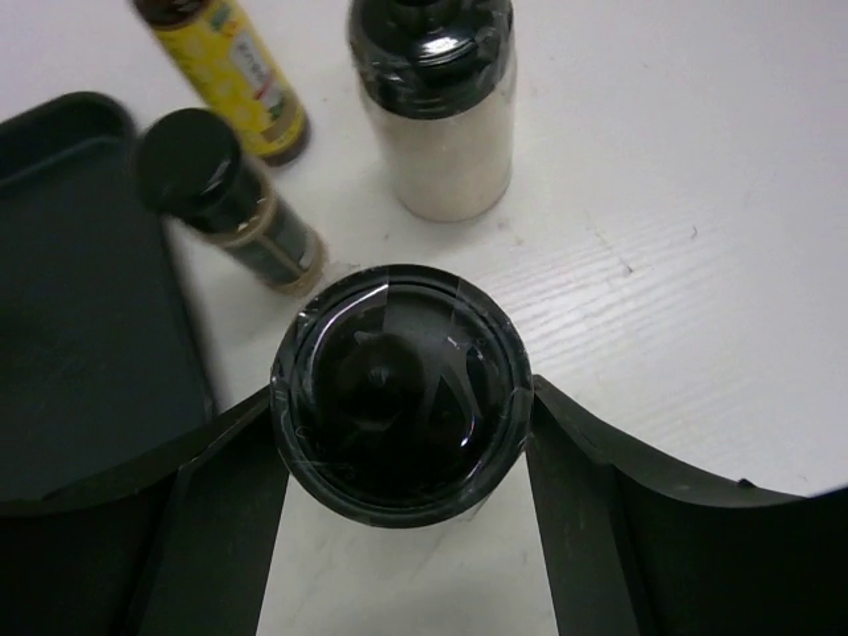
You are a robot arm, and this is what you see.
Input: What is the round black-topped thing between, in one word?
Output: jaws
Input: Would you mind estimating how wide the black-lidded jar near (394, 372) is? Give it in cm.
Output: Approximately 6.1 cm.
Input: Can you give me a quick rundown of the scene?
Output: Looking down at a white, faintly grained surface, with a round black-topped item held between two dark gripper fingers. Beyond it are a pale jar with a black lid, a small dark-capped bottle and a bottle with a yellow label. Part of a black tray shows on the left, and the right side of the surface is mostly clear.
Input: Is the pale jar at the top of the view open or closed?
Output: closed, black lid on
